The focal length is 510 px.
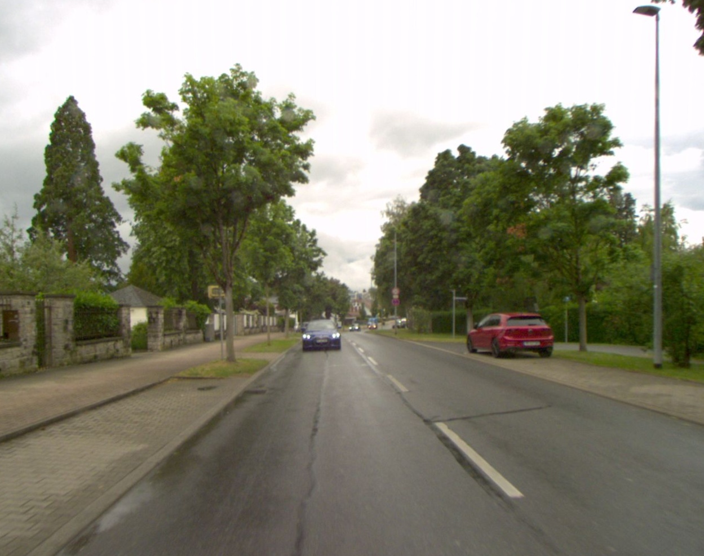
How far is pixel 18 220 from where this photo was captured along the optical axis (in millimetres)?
16006

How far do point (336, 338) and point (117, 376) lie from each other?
13.7 m

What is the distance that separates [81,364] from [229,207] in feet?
21.0

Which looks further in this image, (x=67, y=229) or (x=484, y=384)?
(x=67, y=229)

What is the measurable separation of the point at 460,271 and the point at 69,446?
1073 inches

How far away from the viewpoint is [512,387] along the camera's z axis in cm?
1096

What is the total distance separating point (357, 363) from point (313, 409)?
8436mm

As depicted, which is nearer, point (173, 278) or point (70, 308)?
point (70, 308)

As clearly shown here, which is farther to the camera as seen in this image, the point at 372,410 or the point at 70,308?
the point at 70,308

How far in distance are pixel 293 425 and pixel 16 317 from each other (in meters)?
8.25

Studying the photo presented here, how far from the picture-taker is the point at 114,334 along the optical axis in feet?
57.8

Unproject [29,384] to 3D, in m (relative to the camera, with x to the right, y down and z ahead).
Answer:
(-7.35, 2.40, 10.99)

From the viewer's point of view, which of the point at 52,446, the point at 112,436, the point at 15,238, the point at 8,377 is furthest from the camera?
the point at 15,238

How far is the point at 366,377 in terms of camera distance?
1339cm

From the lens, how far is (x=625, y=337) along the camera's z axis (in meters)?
30.7

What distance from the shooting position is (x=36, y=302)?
13873 millimetres

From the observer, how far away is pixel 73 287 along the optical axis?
633 inches

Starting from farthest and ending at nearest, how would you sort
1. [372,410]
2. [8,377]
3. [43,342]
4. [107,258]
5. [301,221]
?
[107,258]
[301,221]
[43,342]
[8,377]
[372,410]

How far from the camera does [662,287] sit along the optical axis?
12750mm

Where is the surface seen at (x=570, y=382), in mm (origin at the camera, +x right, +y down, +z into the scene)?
(4615, 2279, 11166)

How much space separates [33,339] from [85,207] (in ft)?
143

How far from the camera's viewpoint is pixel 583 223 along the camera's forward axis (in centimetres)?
1851

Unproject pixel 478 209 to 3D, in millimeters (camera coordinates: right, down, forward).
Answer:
(4676, -2510, 20163)
